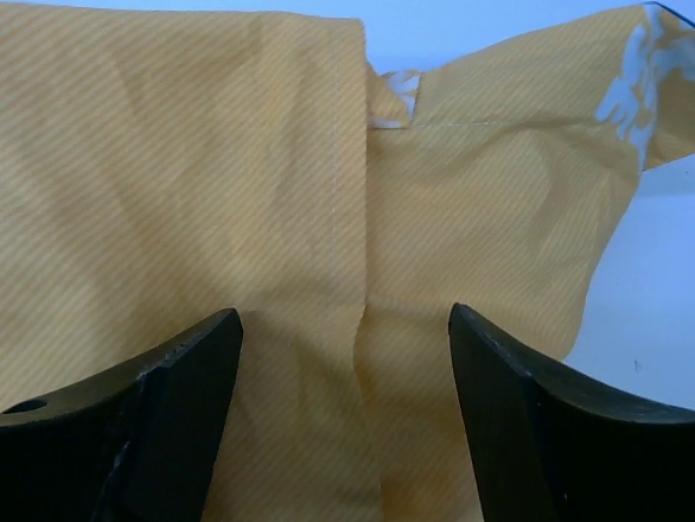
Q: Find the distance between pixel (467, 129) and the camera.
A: Pixel (467, 129) has a depth from the camera of 17.0 cm.
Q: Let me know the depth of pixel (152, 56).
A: From the viewpoint of this photo, pixel (152, 56) is 14.6 cm away.
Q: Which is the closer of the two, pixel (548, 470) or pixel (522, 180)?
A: Looking at pixel (548, 470) and pixel (522, 180), the camera sits closer to pixel (548, 470).
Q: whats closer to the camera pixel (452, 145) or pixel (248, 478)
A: Of pixel (452, 145) and pixel (248, 478), the camera is closer to pixel (248, 478).
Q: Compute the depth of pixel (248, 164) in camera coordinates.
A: The distance between the lens and pixel (248, 164) is 14.9 cm.
